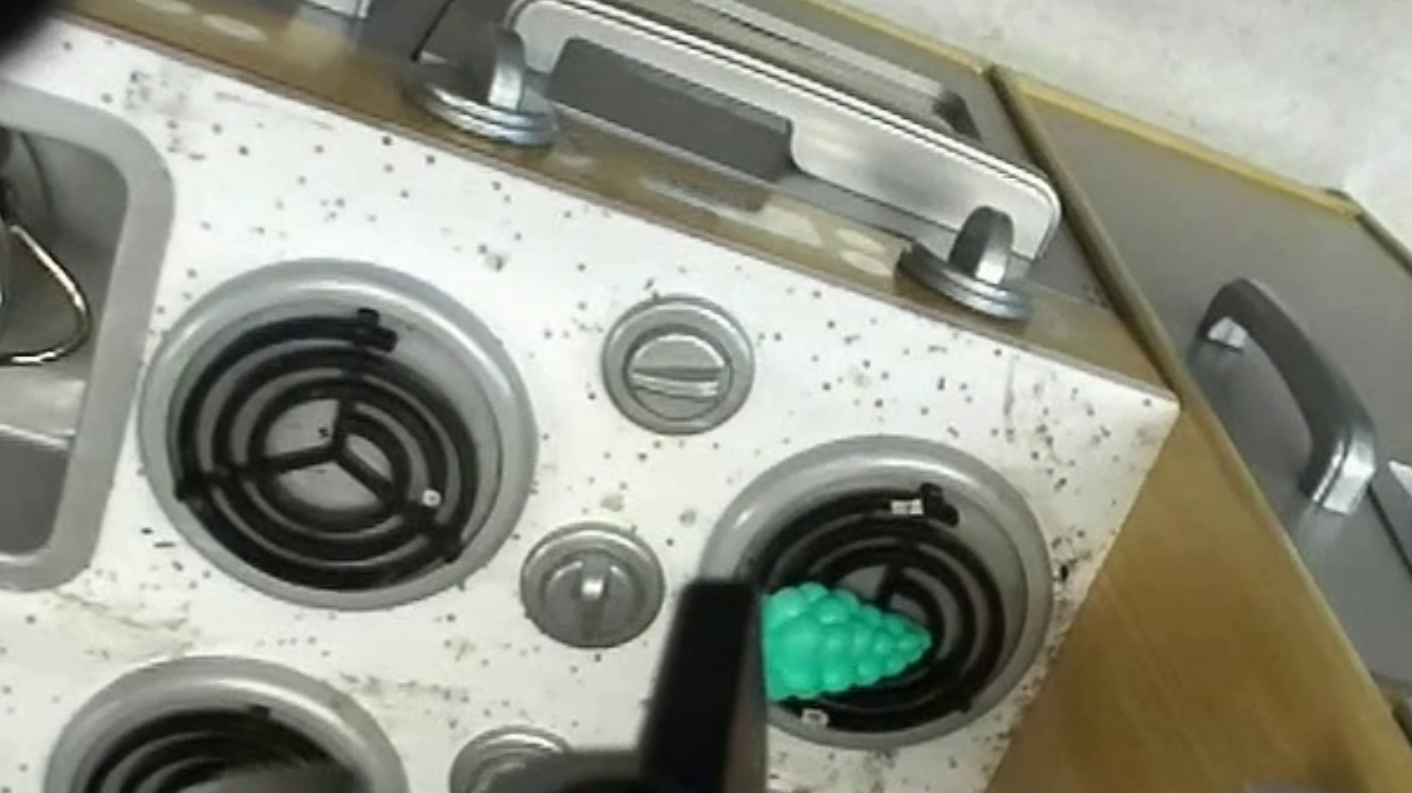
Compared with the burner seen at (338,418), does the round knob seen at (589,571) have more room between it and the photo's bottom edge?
no

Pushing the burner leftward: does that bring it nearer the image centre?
no

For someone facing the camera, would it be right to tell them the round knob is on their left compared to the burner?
yes

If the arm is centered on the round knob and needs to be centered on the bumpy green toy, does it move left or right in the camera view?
right

